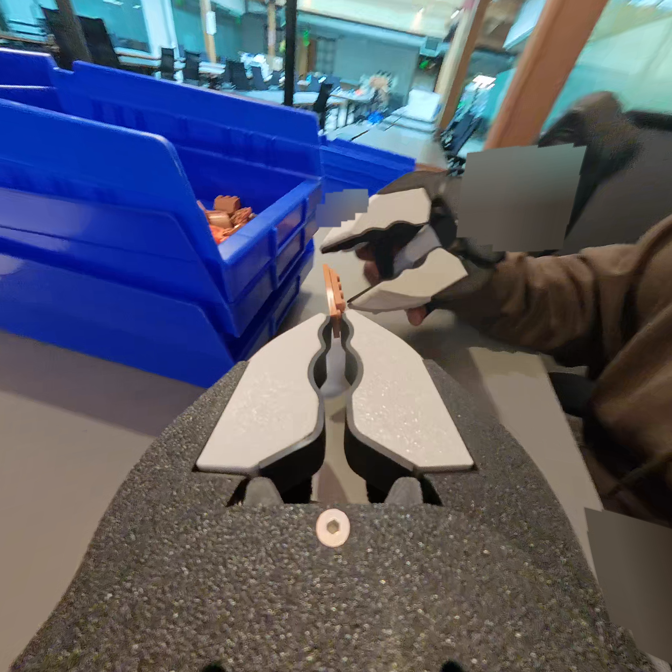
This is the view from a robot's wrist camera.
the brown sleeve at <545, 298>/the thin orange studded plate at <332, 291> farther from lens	brown sleeve
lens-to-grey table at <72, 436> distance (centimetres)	19
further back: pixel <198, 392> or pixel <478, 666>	pixel <198, 392>
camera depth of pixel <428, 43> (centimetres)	481
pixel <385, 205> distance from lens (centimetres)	19
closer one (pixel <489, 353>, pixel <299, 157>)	pixel <299, 157>
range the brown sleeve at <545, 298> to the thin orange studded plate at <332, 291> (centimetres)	28
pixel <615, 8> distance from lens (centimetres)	303
